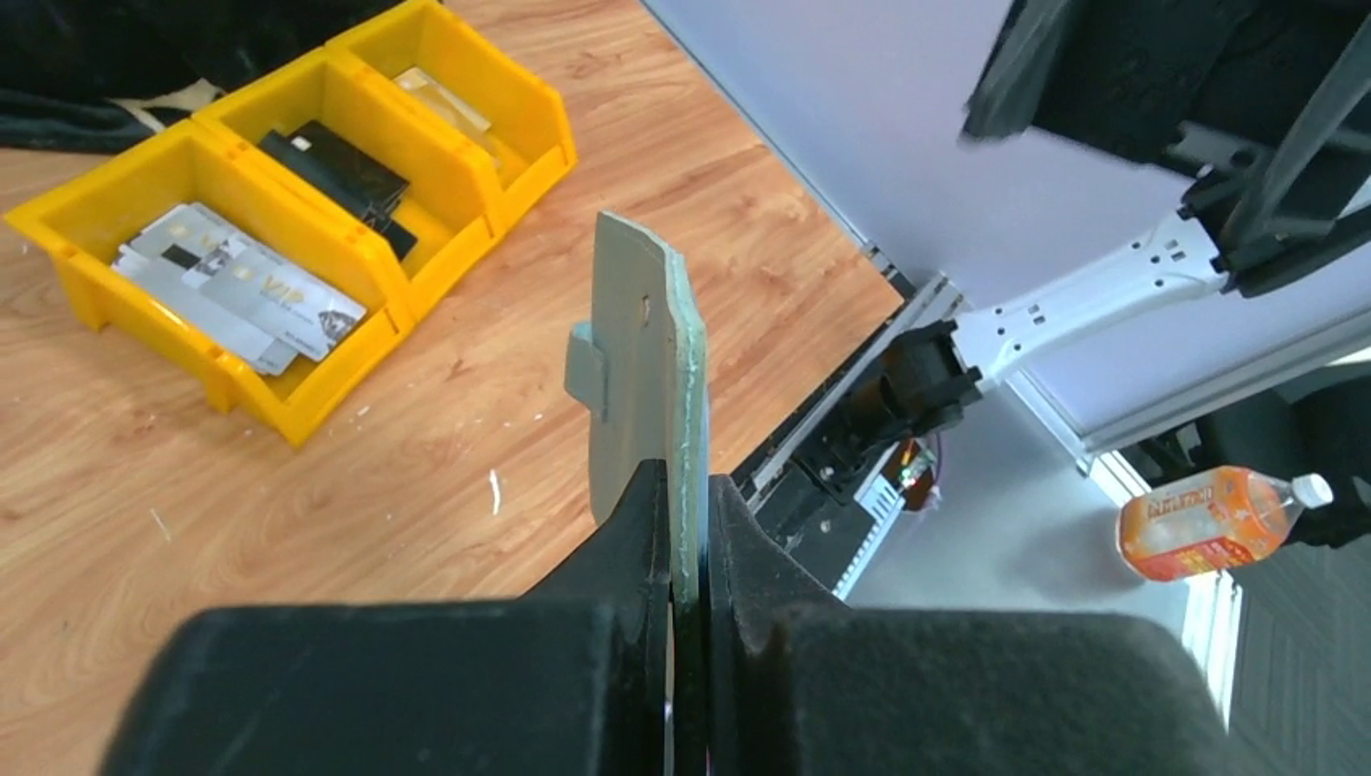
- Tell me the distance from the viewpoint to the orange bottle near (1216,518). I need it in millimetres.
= 730
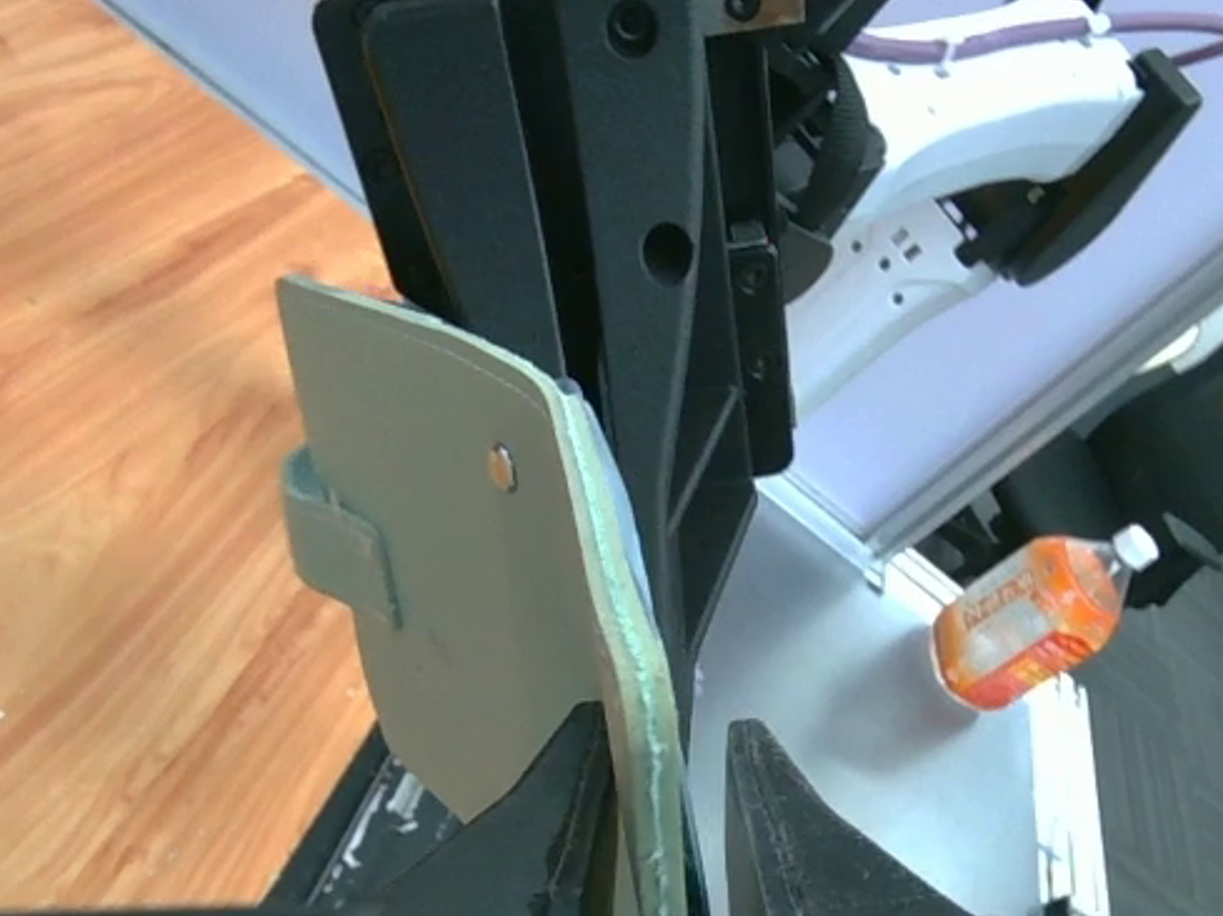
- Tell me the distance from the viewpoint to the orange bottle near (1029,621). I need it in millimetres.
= 872
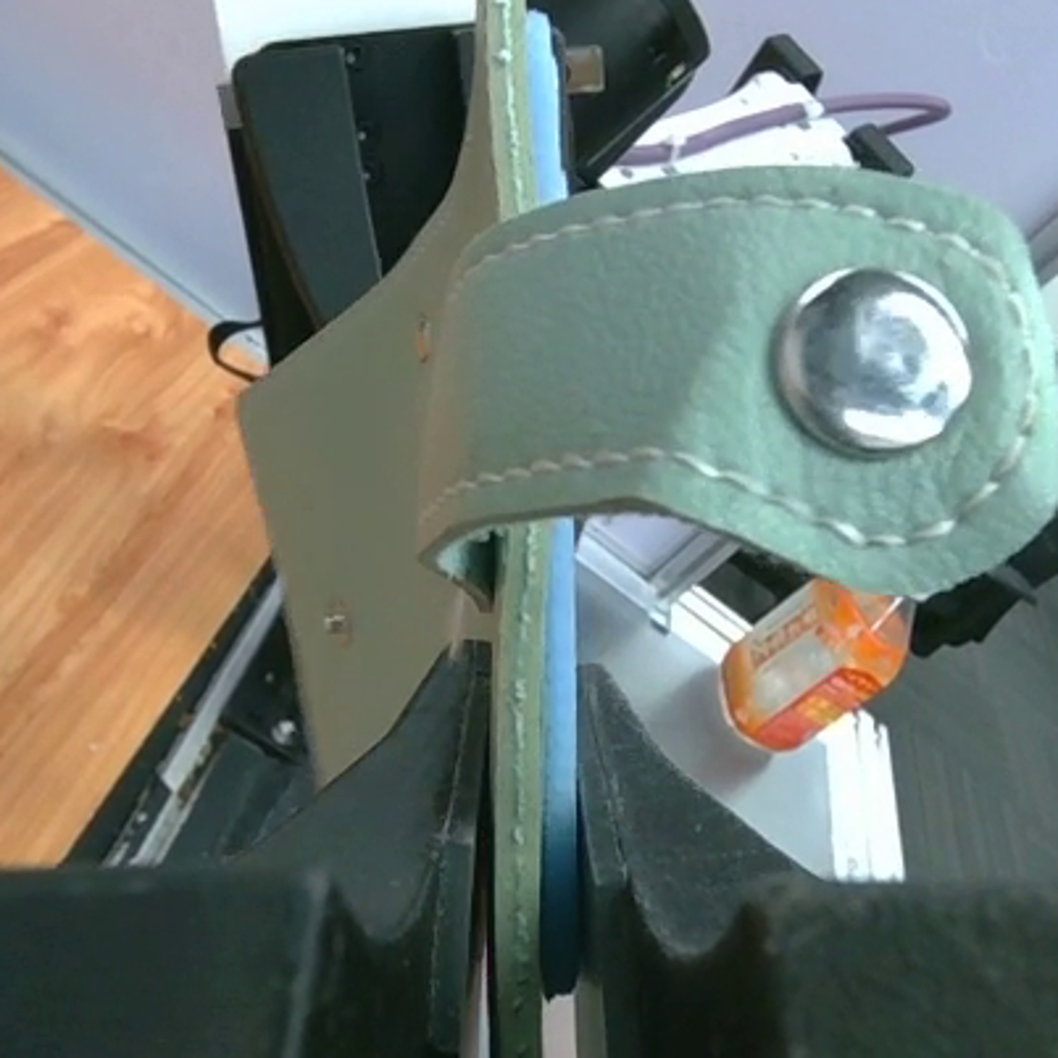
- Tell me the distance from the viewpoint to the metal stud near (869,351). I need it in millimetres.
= 70
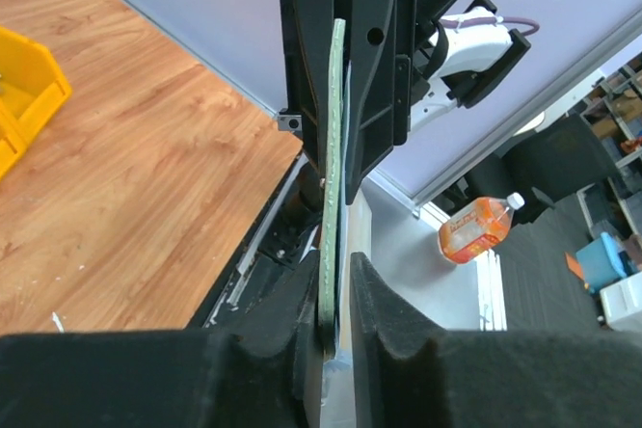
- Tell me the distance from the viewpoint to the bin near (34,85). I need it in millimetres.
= 544
